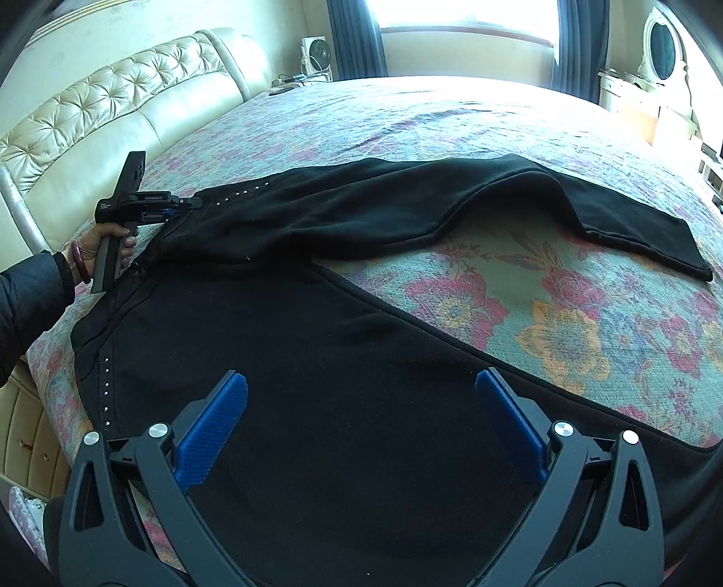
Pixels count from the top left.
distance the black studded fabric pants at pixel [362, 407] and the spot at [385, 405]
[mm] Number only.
14
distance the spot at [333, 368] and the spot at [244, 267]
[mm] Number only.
142
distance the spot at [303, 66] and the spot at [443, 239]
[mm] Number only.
2680
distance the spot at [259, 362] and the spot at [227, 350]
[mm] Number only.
33
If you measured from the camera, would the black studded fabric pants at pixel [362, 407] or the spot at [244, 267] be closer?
black studded fabric pants at pixel [362, 407]
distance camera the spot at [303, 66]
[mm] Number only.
1869
